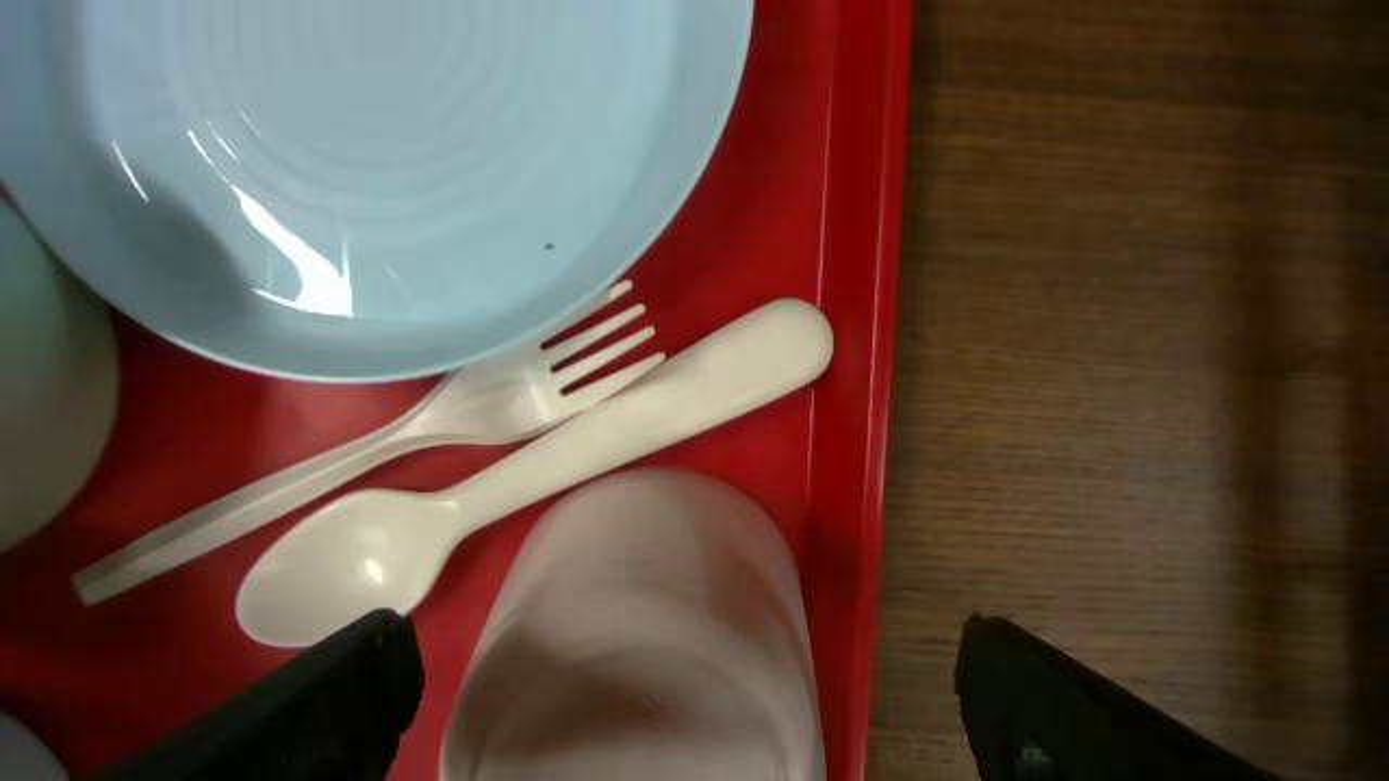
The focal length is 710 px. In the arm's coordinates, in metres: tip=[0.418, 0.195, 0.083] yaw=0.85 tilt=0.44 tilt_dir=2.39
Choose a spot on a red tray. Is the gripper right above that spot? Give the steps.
Red tray: pixel (122, 664)
Going straight down, the gripper lands at: (685, 636)
Error right in the picture ≈ -0.147 m
Error up in the picture ≈ -0.037 m
Picture right, in the arm's axes = (cos(yaw), sin(yaw)) = (cos(0.85), sin(0.85)) = (0.660, 0.751)
Picture up, in the arm's axes = (-sin(yaw), cos(yaw)) = (-0.751, 0.660)
Move = error right × picture right + error up × picture up = -0.147 × (0.660, 0.751) + (-0.037) × (-0.751, 0.660) = (-0.069, -0.135) m
New position = tip + move = (0.418, 0.195) + (-0.069, -0.135) = (0.349, 0.060) m
Length of the move = √((-0.069)² + (-0.135)²) = 0.152 m
Lined up (within 0.02 m)? 0.152 ≥ 0.02, so no
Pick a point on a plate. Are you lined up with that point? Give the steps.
Plate: pixel (350, 183)
Going straight down, the gripper lands at: (685, 636)
Error right in the picture ≈ -0.086 m
Error up in the picture ≈ 0.088 m
Picture right, in the arm's axes = (cos(yaw), sin(yaw)) = (cos(0.85), sin(0.85)) = (0.660, 0.751)
Picture up, in the arm's axes = (-sin(yaw), cos(yaw)) = (-0.751, 0.660)
Move = error right × picture right + error up × picture up = -0.086 × (0.660, 0.751) + 0.088 × (-0.751, 0.660) = (-0.123, -0.007) m
New position = tip + move = (0.418, 0.195) + (-0.123, -0.007) = (0.295, 0.188) m
Length of the move = √((-0.123)² + (-0.007)²) = 0.123 m
Lined up (within 0.02 m)? 0.123 ≥ 0.02, so no
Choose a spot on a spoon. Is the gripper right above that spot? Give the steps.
Spoon: pixel (354, 562)
Going straight down, the gripper lands at: (685, 636)
Error right in the picture ≈ -0.081 m
Error up in the picture ≈ -0.007 m (measured parallel to the ground, though from here the point appears above the landing spot)
Picture right, in the arm's axes = (cos(yaw), sin(yaw)) = (cos(0.85), sin(0.85)) = (0.660, 0.751)
Picture up, in the arm's axes = (-sin(yaw), cos(yaw)) = (-0.751, 0.660)
Move = error right × picture right + error up × picture up = -0.081 × (0.660, 0.751) + (-0.007) × (-0.751, 0.660) = (-0.048, -0.065) m
New position = tip + move = (0.418, 0.195) + (-0.048, -0.065) = (0.370, 0.130) m
Length of the move = √((-0.048)² + (-0.065)²) = 0.081 m
Lined up (within 0.02 m)? 0.081 ≥ 0.02, so no
